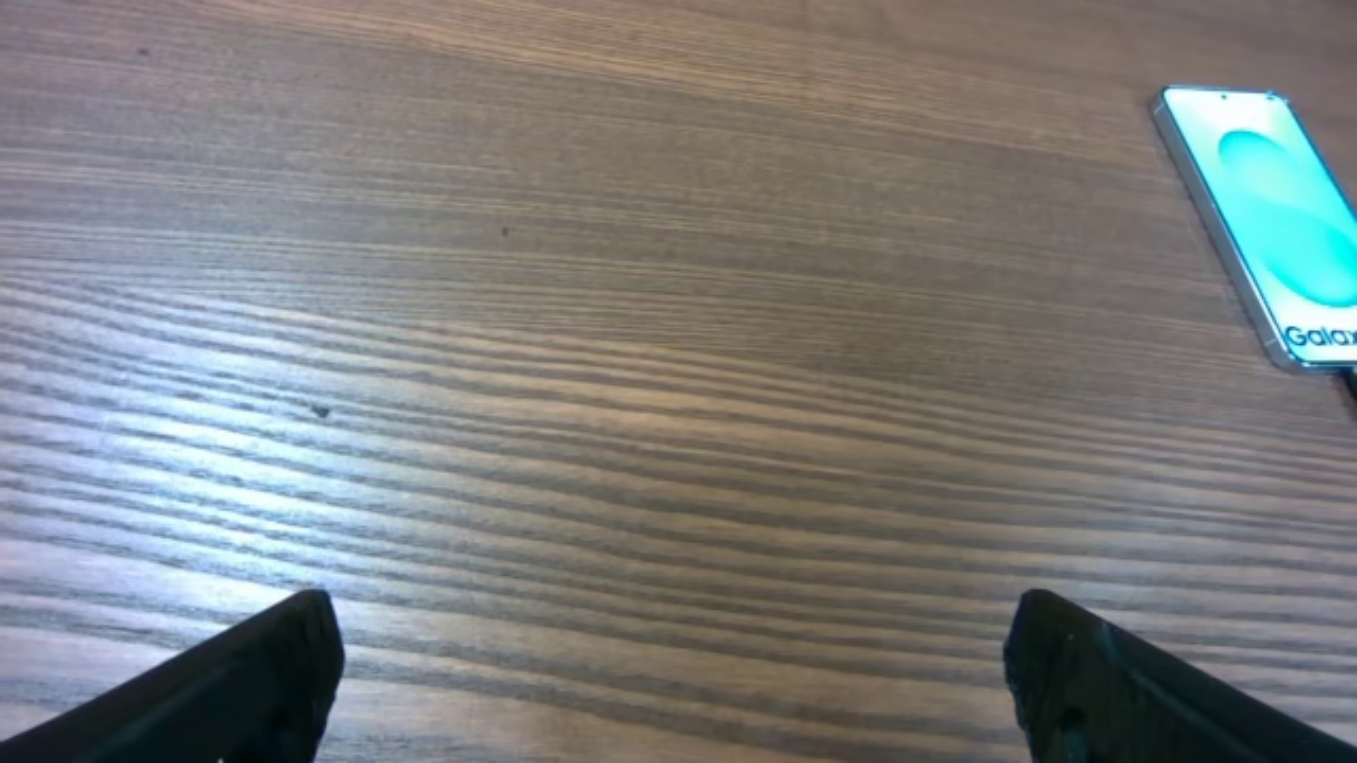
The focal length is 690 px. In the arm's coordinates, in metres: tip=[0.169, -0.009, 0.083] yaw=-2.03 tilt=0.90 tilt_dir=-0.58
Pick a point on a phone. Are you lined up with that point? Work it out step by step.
Phone: pixel (1260, 181)
Going straight down, the gripper lands at: (618, 663)
Gap right in the picture ~ 0.271 m
Gap up in the picture ~ 0.200 m
Picture right, in the arm's axes = (cos(yaw), sin(yaw)) = (cos(-2.03), sin(-2.03)) = (-0.443, -0.896)
Picture up, in the arm's axes = (-sin(yaw), cos(yaw)) = (0.896, -0.443)
Move = gap right * picture right + gap up * picture up = 0.271 * (-0.443, -0.896) + 0.200 * (0.896, -0.443) = (0.059, -0.331) m
Goal = tip + move = (0.169, -0.009) + (0.059, -0.331) = (0.228, -0.340) m
Distance to move = sqrt(0.059**2 + (-0.331)**2) = 0.336 m
Lined up (within 0.02 m)? 0.336 >= 0.02, so no
